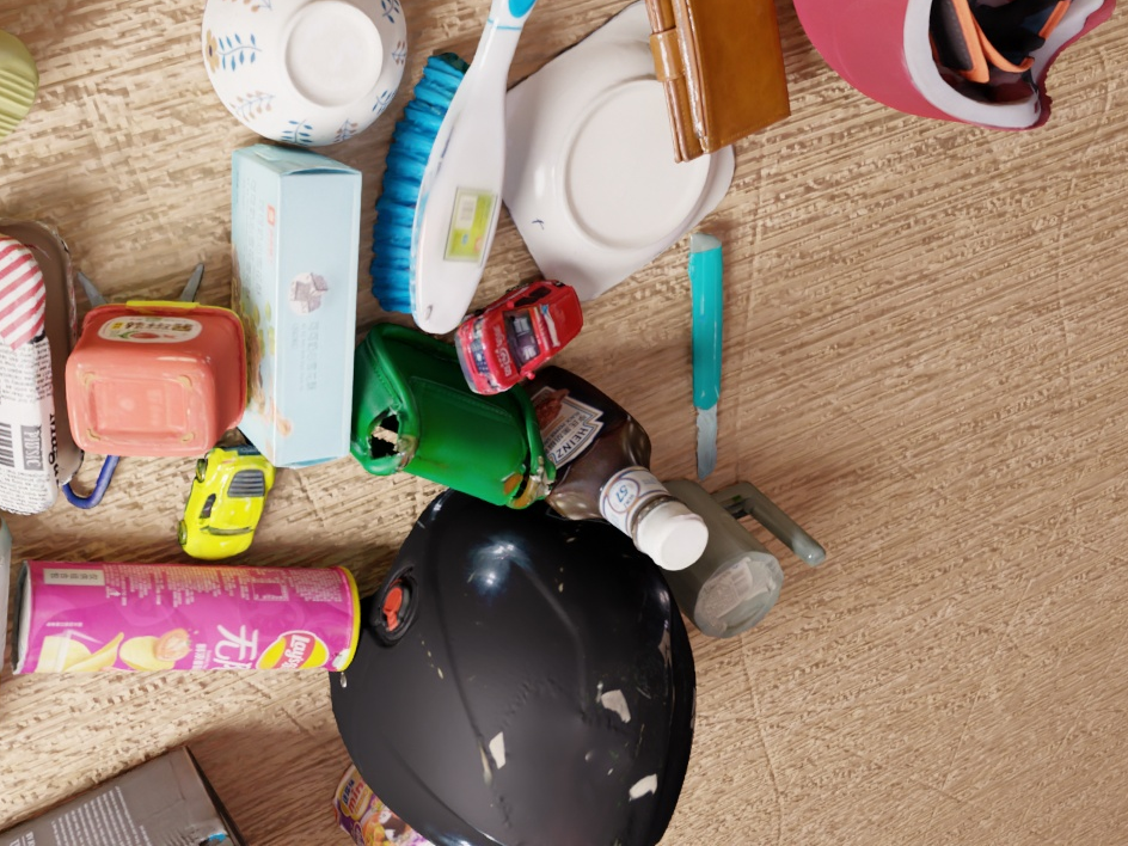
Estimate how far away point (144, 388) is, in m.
0.56
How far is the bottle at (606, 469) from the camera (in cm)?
70.5
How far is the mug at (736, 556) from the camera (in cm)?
85.1
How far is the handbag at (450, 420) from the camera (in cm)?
69.1
